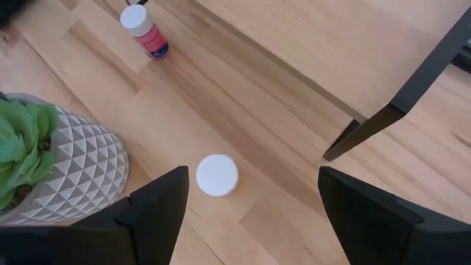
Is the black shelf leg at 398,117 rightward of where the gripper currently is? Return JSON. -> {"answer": true}
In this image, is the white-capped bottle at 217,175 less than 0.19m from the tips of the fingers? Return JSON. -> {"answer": true}
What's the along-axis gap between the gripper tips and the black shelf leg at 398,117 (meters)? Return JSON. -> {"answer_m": 0.038}
